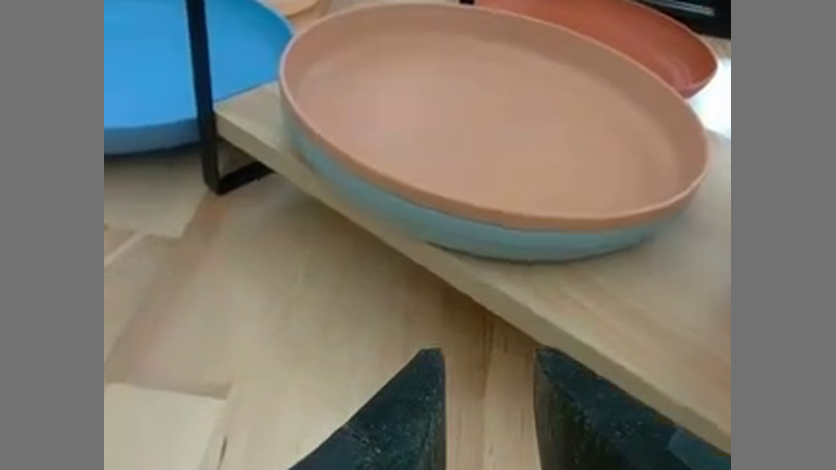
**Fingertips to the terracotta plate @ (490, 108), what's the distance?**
Roughly 8 in

